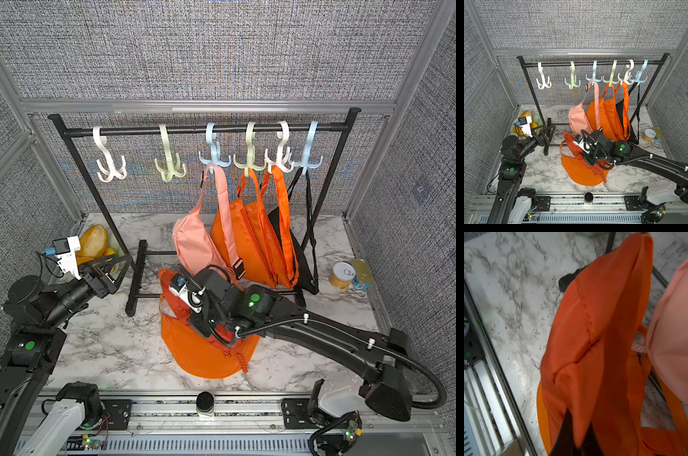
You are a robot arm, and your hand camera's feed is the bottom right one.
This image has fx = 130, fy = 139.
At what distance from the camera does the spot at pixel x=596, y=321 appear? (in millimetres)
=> 75 mm
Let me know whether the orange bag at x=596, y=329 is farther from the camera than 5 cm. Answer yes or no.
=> yes
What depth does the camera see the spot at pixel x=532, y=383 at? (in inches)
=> 11.8 in
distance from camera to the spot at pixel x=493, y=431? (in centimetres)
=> 27.9 cm
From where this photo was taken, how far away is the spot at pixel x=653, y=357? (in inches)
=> 9.1 in
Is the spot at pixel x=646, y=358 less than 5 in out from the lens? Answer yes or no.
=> no
